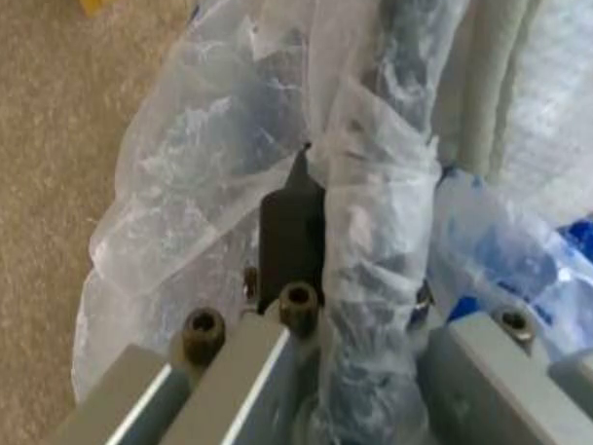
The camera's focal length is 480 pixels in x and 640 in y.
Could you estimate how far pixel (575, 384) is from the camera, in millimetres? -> 89 mm, roughly.
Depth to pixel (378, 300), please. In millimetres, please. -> 95 mm, roughly.
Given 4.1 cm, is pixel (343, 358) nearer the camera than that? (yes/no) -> no
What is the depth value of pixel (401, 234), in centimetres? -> About 9.5 cm.
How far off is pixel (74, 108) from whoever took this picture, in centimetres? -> Roughly 38.5 cm from the viewpoint.
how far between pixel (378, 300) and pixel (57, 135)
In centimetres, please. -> Roughly 36.0 cm in a straight line.
